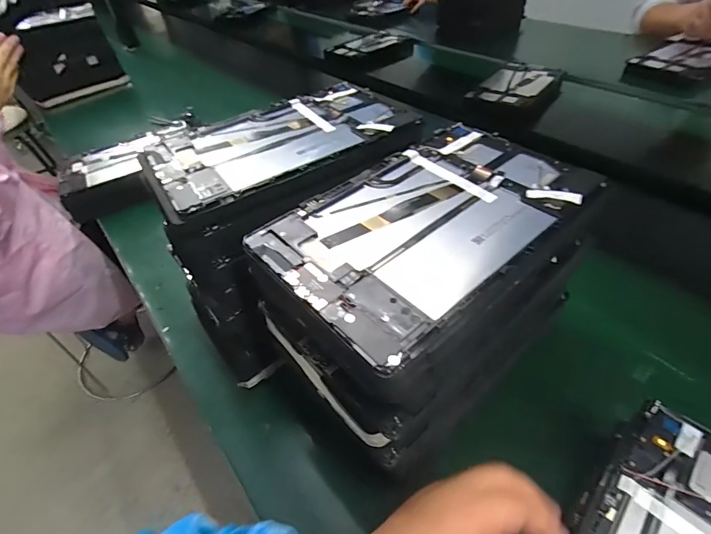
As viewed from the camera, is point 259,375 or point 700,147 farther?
point 700,147

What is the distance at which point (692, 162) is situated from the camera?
1.151m

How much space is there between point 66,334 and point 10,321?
18.20 inches

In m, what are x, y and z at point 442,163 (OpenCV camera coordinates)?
(0.074, -0.087, 0.332)

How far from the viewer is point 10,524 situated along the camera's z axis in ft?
3.769

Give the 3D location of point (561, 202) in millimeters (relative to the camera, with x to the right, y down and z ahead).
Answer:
(147, -46, 279)

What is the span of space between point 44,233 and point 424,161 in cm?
94.3

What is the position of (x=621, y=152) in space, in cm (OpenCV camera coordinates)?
(82.5, -35.4, 121.2)

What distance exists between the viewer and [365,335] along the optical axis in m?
0.211

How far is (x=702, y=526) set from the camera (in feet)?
0.780

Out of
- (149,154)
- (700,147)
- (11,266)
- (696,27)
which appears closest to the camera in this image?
(149,154)

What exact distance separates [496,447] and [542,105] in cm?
73.8

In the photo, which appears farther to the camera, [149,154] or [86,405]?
[86,405]

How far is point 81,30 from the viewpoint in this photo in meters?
1.049

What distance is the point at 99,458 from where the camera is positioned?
3.628 ft

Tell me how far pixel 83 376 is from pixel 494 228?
4.921 ft

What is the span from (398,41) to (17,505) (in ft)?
5.917

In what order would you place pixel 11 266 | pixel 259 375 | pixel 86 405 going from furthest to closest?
1. pixel 86 405
2. pixel 11 266
3. pixel 259 375

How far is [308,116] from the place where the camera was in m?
0.409

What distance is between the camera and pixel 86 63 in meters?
1.098

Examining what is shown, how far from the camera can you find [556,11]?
4.358ft

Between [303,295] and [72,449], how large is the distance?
4.717ft

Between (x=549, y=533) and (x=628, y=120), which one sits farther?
(x=628, y=120)
